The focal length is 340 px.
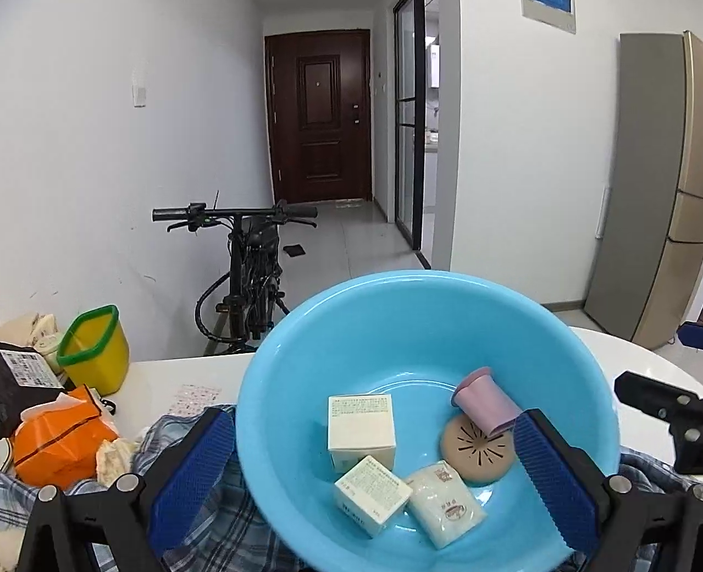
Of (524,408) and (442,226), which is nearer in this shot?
(524,408)

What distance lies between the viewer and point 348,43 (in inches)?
126.43

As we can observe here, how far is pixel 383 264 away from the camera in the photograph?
2.534 meters

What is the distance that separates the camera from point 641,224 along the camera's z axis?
1.220 m

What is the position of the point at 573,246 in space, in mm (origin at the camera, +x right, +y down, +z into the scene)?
(1248, -251, 1608)

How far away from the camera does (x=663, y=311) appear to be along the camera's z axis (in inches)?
49.99

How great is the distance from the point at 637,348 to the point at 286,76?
4095 millimetres

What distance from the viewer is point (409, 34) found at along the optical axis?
2.072 m

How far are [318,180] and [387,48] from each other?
1.842 metres

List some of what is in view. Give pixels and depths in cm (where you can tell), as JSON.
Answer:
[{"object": "blue basin", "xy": [430, 316], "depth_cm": 35.8}, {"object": "pink cup", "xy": [485, 401], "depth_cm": 30.0}, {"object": "parked bicycle", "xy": [249, 272]}]

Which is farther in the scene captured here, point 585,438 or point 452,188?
point 452,188

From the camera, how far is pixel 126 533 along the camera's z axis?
0.044 meters

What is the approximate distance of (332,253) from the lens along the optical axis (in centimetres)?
274.1

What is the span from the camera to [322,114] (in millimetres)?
3616

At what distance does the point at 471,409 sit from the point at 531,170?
1502mm

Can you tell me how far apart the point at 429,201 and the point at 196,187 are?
1807mm

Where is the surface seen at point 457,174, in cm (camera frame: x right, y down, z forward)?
(47.2, -51.2, 142.3)
